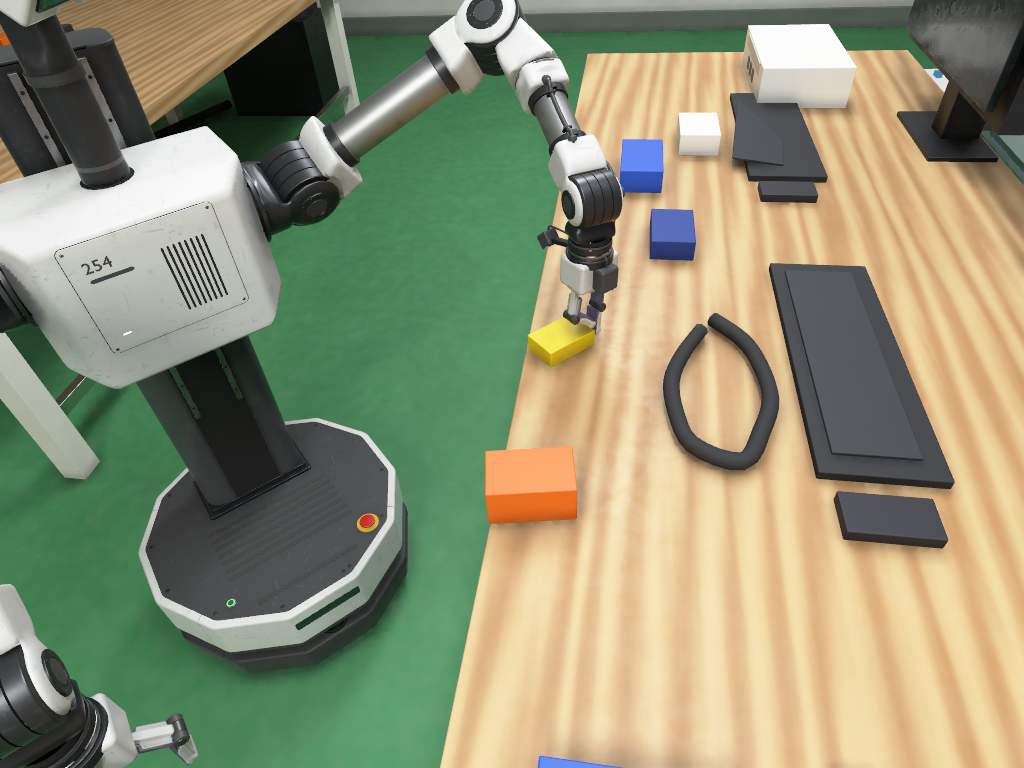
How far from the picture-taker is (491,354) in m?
2.221

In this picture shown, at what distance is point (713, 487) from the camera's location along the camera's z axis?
85.0cm

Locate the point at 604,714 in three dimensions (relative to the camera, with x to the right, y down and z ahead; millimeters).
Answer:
(92, 327, 657)

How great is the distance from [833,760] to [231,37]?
2.821 metres

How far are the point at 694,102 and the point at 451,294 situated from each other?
1091mm

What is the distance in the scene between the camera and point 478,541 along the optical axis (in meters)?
1.690

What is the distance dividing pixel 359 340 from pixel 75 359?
4.531 feet

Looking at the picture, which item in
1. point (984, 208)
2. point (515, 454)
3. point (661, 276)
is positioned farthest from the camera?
point (984, 208)

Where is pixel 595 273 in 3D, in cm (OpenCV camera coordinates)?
(11.9, -15.8, 94.6)

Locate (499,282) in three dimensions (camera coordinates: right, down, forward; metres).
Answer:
(-0.048, -0.386, 2.525)

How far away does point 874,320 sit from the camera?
1.051 m

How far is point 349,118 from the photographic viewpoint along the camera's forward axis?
100.3 centimetres

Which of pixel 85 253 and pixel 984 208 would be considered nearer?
pixel 85 253

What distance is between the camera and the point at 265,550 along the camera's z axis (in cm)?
140.4

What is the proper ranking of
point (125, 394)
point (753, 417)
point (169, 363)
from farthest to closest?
point (125, 394) → point (169, 363) → point (753, 417)

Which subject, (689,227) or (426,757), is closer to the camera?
(689,227)

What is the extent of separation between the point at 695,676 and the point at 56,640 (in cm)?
156.2

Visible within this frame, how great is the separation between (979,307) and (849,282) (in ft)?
0.666

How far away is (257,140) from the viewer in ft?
11.984

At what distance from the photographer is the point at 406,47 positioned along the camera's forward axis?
472.2cm

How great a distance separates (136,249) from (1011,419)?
47.62 inches

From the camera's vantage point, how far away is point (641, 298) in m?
1.152

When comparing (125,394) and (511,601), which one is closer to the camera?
(511,601)
